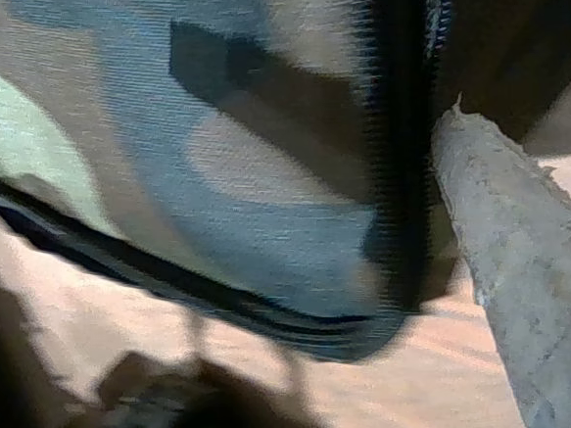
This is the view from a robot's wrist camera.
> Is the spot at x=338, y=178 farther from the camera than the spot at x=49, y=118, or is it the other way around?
the spot at x=49, y=118
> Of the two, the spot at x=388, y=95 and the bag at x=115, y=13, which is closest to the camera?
the spot at x=388, y=95
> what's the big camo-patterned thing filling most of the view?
a fabric bag or case
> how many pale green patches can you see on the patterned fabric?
There is one pale green patch, at the left edge.
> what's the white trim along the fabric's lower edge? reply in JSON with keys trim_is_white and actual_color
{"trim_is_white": false, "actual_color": "black"}
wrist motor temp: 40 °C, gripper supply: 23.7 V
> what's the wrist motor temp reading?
40 °C
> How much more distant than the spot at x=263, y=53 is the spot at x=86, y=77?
3.7cm
